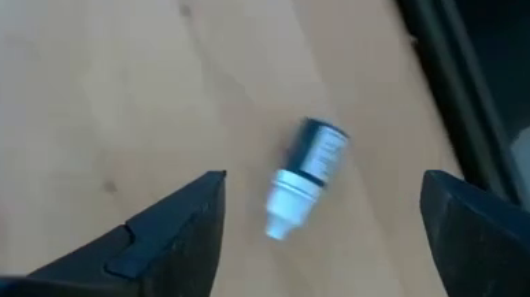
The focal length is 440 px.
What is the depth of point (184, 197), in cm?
8.7
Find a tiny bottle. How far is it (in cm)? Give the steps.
Position in the image: (301, 178)
Opposite edges: (271, 237), (329, 125)
Apparent span = sqrt((329 - 271)**2 + (237 - 125)**2) = 126 px
Real span ~ 4.8 cm
Distance = focal length * real span / apparent span = 440 * 4.8 / 126 = 16.8 cm
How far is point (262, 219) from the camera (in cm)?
17.8
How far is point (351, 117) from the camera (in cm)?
19.3
